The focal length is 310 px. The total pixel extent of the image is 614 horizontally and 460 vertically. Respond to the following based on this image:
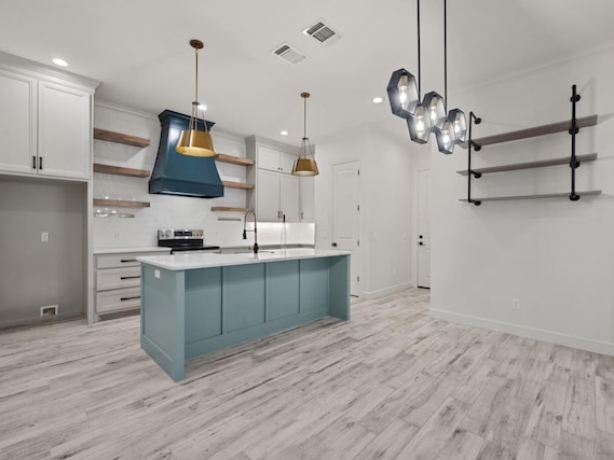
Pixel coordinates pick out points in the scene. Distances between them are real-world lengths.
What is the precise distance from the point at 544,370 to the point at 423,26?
324cm

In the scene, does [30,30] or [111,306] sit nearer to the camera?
[30,30]

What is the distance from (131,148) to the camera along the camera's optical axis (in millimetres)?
4775

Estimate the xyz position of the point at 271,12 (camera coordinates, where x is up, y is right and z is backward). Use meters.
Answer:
(1.86, -0.30, -2.64)

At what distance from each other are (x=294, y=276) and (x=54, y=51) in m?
3.53

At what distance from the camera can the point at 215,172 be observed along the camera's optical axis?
532cm

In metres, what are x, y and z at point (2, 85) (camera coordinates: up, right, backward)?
(1.57, -3.29, -3.40)

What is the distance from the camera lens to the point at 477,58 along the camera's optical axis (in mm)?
3250

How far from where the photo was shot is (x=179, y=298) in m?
2.50

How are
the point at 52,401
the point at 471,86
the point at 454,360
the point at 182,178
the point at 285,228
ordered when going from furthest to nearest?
the point at 285,228, the point at 182,178, the point at 471,86, the point at 454,360, the point at 52,401

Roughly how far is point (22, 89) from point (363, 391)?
4724mm

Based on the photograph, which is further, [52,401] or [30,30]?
[30,30]

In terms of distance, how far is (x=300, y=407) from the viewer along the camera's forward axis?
7.00 ft

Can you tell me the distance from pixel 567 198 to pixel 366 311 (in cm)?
278

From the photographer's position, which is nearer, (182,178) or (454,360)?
(454,360)

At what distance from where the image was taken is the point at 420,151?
638 centimetres

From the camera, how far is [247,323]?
130 inches

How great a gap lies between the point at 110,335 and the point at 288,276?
2140 millimetres

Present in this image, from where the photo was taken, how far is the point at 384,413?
2.07 metres

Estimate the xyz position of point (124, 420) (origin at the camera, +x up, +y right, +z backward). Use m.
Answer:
(-1.22, -1.17, -2.00)

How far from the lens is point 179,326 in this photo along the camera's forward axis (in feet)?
8.25

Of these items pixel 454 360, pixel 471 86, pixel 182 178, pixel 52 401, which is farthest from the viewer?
pixel 182 178

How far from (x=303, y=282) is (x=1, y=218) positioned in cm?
376
